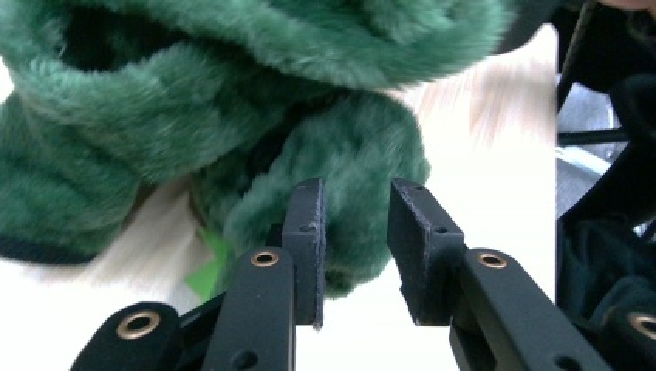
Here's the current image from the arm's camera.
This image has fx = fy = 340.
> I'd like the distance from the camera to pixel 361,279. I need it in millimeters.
104 mm
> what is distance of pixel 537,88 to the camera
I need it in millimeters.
282 mm
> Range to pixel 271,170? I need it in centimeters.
11.0 cm
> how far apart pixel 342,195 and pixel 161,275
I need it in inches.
3.6 in
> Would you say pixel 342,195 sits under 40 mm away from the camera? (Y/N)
N
